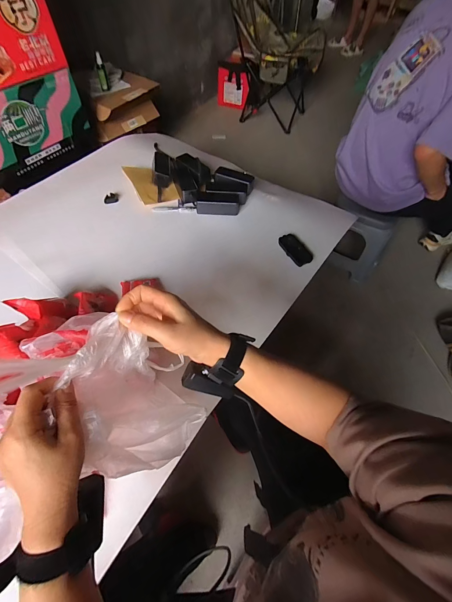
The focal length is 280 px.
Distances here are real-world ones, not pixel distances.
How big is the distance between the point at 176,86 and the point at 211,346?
2.211 metres

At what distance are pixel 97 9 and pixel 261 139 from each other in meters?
1.132

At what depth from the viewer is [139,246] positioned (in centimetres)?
79.5

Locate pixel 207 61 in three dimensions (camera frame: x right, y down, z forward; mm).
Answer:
(-131, -1733, 2006)

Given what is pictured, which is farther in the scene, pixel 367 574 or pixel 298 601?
pixel 298 601

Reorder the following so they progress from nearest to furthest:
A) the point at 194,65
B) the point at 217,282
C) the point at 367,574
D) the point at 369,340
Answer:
the point at 367,574
the point at 217,282
the point at 369,340
the point at 194,65

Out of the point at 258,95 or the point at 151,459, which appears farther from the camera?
the point at 258,95

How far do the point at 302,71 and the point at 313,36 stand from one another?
1.438 feet

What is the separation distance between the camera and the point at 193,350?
0.317 metres

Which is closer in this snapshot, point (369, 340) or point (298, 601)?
point (298, 601)

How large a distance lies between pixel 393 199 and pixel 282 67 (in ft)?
4.174

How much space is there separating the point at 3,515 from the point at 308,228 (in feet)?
2.830

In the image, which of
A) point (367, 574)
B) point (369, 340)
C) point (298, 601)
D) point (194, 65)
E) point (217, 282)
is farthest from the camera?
point (194, 65)

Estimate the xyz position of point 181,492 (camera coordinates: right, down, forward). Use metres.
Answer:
(-0.131, 0.566, 0.820)

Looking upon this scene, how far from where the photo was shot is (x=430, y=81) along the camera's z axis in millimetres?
750

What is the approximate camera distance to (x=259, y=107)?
2.054m

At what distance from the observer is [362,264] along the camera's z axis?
128.2 cm

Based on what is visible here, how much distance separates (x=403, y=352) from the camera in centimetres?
119.5

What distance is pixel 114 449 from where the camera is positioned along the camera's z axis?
0.320 meters

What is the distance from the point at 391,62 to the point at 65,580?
1.274m

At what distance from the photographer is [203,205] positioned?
2.792ft

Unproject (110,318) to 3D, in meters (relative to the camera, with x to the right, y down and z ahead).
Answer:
(-0.135, 0.020, 0.326)
